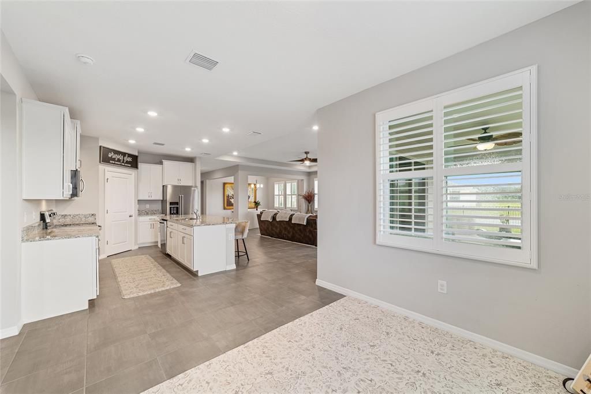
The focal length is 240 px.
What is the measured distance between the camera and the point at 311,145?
664 cm

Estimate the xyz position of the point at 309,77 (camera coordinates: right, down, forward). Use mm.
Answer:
(162, -1361, 2783)

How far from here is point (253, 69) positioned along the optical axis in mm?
2584

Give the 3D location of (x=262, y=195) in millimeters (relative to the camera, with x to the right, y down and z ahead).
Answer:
(-1658, -73, 12391)

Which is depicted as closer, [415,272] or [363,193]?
[415,272]

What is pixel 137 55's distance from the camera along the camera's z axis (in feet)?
7.58

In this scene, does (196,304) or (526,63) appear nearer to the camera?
(526,63)

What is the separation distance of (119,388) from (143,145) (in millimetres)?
5682

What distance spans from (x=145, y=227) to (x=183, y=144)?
2.74m

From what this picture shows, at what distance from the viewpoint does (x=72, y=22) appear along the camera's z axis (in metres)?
1.89

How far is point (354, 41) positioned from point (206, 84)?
1743 mm

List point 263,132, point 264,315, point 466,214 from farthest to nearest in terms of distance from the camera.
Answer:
point 263,132 > point 264,315 > point 466,214

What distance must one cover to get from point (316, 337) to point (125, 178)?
20.4ft

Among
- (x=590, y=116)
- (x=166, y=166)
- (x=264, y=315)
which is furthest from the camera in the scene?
(x=166, y=166)

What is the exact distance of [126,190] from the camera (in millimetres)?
6191

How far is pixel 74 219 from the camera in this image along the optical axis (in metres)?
4.97

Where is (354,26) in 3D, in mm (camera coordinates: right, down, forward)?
(479, -1375, 1972)

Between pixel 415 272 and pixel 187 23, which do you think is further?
pixel 415 272

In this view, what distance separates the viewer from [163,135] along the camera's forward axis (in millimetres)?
5109

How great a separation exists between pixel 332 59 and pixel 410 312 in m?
2.80

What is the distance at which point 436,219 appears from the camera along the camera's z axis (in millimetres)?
2479

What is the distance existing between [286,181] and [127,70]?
9348 millimetres

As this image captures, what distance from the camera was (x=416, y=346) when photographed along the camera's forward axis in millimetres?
2168
